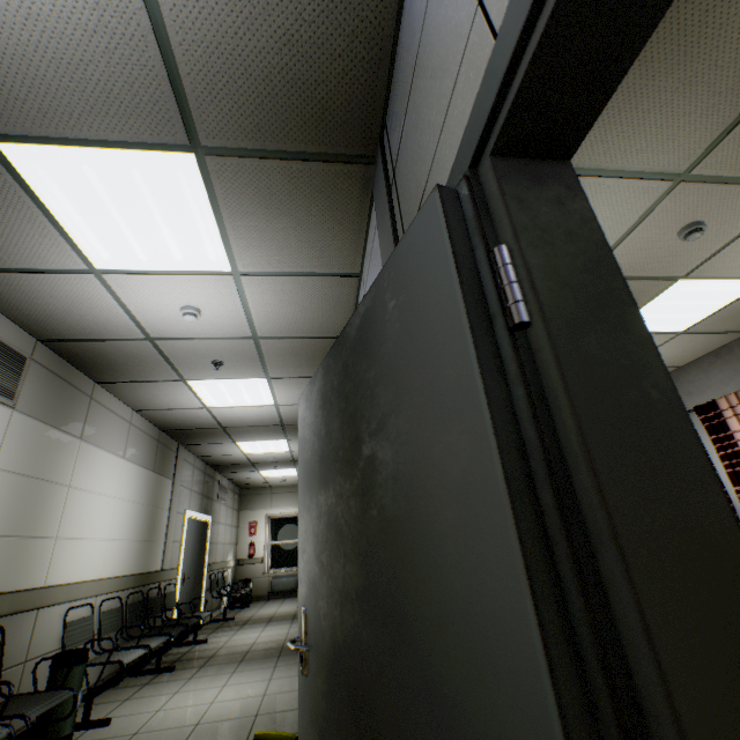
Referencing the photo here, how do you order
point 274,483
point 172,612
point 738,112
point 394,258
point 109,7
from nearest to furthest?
point 394,258
point 109,7
point 738,112
point 172,612
point 274,483

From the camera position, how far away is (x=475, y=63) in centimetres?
89

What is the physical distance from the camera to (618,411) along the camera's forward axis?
587 millimetres

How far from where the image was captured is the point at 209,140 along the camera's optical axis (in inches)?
76.9

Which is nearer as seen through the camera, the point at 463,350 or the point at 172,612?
the point at 463,350

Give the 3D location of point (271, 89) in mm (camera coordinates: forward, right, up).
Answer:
(1762, -471, 1335)

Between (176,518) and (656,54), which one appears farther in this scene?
(176,518)

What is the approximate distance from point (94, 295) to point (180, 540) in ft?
18.7

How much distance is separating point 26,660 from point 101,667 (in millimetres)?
1462

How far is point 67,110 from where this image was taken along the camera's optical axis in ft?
5.81

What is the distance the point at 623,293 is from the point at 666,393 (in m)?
0.20

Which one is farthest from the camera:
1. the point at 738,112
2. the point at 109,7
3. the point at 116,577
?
the point at 116,577

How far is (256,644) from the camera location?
5836 millimetres

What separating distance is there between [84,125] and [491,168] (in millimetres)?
2112

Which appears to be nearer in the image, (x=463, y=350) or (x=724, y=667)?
(x=724, y=667)

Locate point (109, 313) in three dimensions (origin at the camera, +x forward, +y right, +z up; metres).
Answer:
(3.22, -2.27, 0.49)

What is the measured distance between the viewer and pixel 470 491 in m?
0.66

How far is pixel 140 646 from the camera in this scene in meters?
4.08

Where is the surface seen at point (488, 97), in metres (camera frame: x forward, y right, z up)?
(0.78, 0.25, 0.57)

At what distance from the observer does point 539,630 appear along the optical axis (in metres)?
0.50

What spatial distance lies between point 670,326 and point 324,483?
4771 mm

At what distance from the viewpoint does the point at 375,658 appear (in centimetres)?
93

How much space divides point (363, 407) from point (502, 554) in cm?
65
